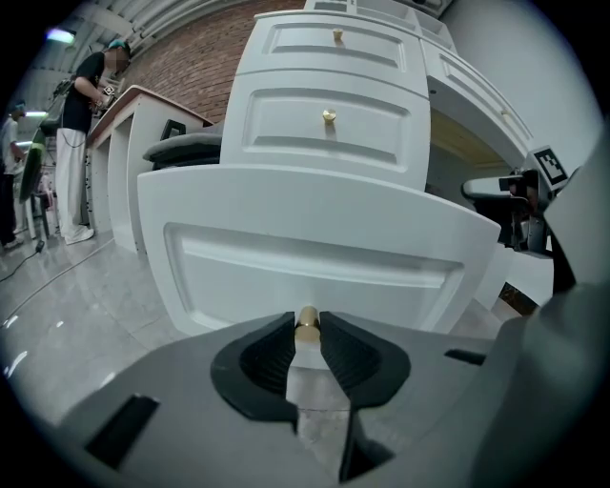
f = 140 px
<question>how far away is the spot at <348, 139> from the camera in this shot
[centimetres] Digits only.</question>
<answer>19.9</answer>
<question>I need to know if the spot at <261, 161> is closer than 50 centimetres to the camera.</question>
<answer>yep</answer>
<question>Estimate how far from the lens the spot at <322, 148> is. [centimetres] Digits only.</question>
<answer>20.9</answer>
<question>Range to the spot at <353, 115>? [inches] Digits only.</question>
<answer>7.3</answer>
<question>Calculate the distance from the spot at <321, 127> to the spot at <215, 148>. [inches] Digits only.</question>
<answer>13.9</answer>
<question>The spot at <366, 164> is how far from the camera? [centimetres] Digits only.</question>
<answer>20.9</answer>
